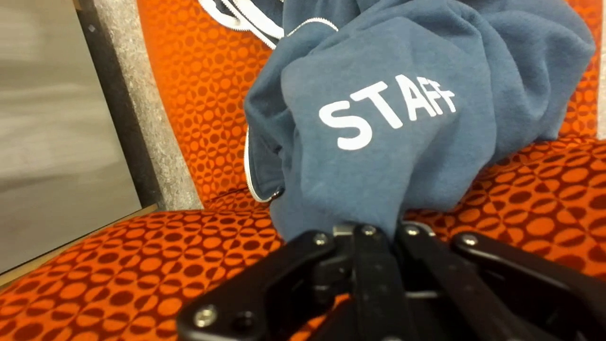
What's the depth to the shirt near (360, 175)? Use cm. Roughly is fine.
It's roughly 16 cm from the lens.

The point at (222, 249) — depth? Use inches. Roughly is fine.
Approximately 10 in.

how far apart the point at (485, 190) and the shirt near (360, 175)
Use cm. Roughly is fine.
12 cm

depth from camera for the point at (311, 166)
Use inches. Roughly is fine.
The camera is 6 in from the point at (311, 166).

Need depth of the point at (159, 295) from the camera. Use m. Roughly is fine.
Maybe 0.20 m.

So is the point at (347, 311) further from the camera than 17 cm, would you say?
No

